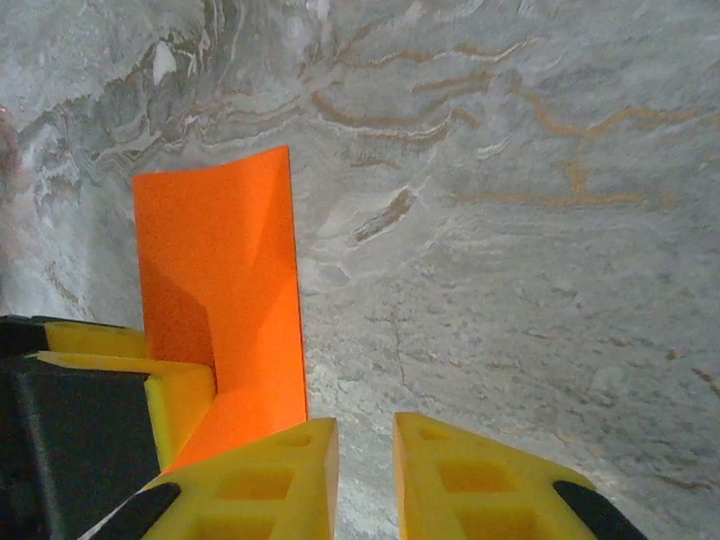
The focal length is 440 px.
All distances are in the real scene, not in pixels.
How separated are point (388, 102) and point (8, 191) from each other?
1.400ft

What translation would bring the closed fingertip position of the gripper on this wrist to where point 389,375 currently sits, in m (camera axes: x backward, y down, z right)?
(-0.040, -0.004, 0.008)

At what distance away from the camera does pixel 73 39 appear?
0.890 feet

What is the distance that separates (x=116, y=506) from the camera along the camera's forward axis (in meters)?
0.143

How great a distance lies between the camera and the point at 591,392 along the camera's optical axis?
0.320ft

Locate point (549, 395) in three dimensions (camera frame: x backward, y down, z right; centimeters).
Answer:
(-10.3, 3.0, 4.4)

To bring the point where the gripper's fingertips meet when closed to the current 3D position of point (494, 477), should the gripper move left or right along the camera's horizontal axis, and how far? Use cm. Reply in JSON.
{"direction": "right", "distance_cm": 2.1}

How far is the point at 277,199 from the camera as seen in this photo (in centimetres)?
15.9

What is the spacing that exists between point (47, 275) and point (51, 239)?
1.30 inches

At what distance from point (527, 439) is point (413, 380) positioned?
3.4 centimetres

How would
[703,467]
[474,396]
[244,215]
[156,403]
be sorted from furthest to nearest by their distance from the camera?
[244,215], [156,403], [474,396], [703,467]

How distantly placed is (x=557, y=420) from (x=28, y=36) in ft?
1.390

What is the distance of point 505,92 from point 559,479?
0.084m

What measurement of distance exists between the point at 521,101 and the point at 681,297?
54mm

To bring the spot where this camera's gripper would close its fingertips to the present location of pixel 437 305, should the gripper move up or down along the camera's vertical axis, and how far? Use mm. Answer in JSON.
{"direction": "up", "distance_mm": 26}

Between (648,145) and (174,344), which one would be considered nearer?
(648,145)

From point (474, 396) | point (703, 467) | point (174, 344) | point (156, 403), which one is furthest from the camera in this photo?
point (174, 344)

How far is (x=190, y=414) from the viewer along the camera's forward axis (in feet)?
0.544

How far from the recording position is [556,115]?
0.097 m

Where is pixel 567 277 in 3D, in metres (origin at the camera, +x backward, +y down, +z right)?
(-0.099, 0.002, 0.047)

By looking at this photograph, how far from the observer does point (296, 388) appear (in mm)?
160

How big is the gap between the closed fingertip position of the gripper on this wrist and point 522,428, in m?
0.042

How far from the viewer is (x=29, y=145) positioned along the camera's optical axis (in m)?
0.346

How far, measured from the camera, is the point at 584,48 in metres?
0.093

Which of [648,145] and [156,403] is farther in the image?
[156,403]

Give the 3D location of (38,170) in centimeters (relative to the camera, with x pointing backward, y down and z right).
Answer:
(-33.6, -7.7, -25.0)

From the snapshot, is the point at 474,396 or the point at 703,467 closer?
the point at 703,467
